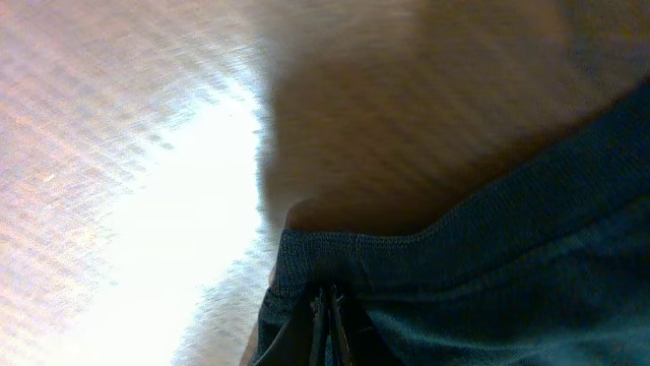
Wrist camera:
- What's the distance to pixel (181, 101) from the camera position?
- around 7.8 cm
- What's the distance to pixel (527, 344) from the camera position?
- around 10.1 cm
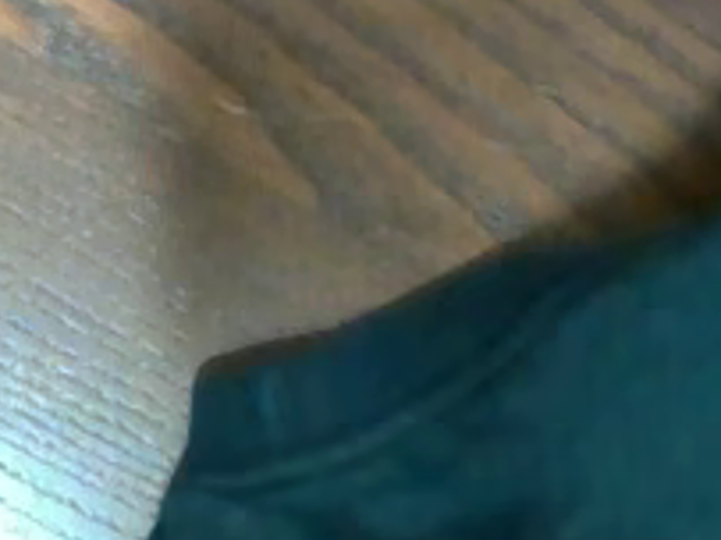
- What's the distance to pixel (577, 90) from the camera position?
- around 23.6 cm
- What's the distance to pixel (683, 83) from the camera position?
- around 24.0 cm
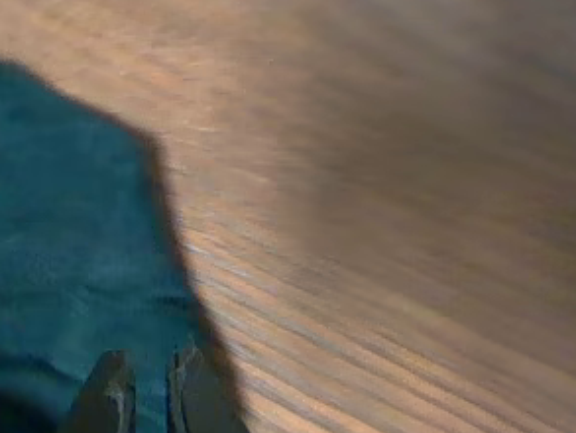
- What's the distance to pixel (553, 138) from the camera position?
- around 20.9 cm
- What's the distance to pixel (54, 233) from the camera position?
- around 18.5 cm
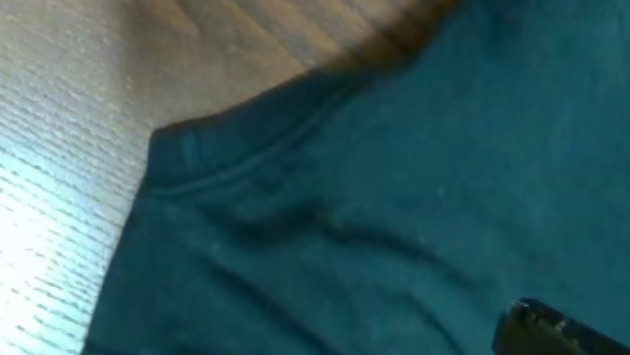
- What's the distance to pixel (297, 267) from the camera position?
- around 24.6 cm
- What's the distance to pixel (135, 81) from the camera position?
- around 21.4 cm
